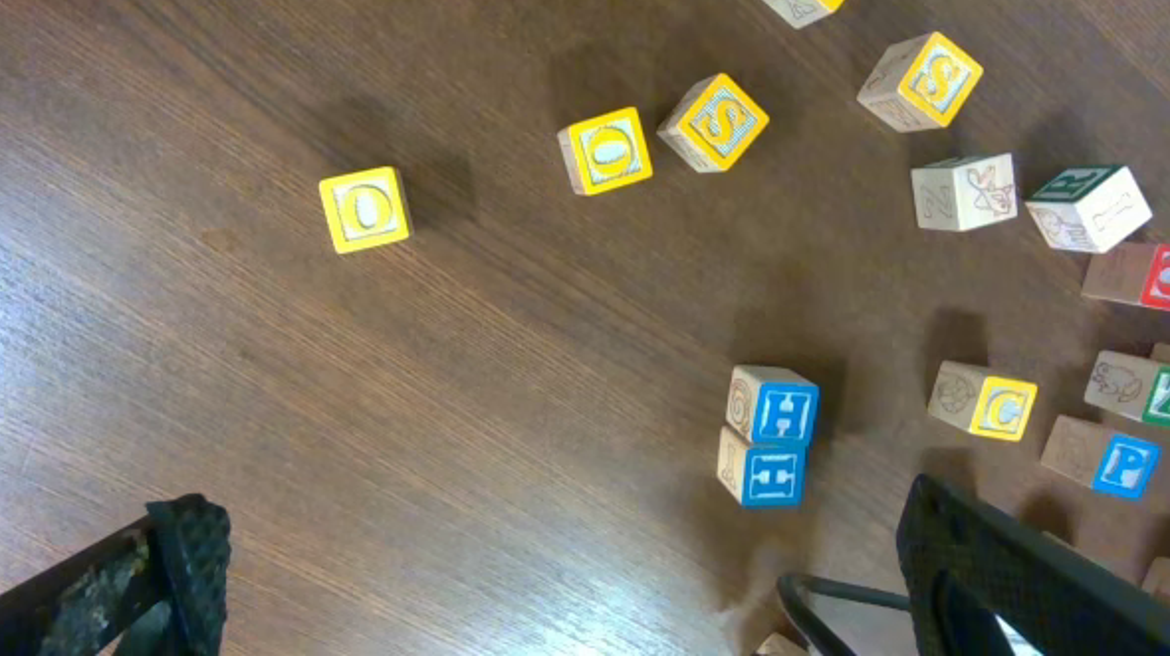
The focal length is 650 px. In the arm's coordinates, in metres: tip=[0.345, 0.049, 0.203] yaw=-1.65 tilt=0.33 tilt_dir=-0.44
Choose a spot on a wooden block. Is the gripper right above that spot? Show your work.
Wooden block: pixel (1087, 207)
Going straight down, the gripper lands at: (488, 307)
Offset right in the picture ≈ 0.281 m
Offset up in the picture ≈ 0.049 m
Picture right, in the arm's axes = (cos(yaw), sin(yaw)) = (cos(-1.65), sin(-1.65)) = (-0.079, -0.997)
Picture up, in the arm's axes = (-sin(yaw), cos(yaw)) = (0.997, -0.079)
Move = offset right * picture right + offset up * picture up = 0.281 * (-0.079, -0.997) + 0.049 * (0.997, -0.079) = (0.027, -0.284) m
Goal = tip + move = (0.345, 0.049) + (0.027, -0.284) = (0.372, -0.235) m
Distance to move = sqrt(0.027^2 + (-0.284)^2) = 0.285 m
Lined up (within 0.02 m)? 0.285 >= 0.02, so no
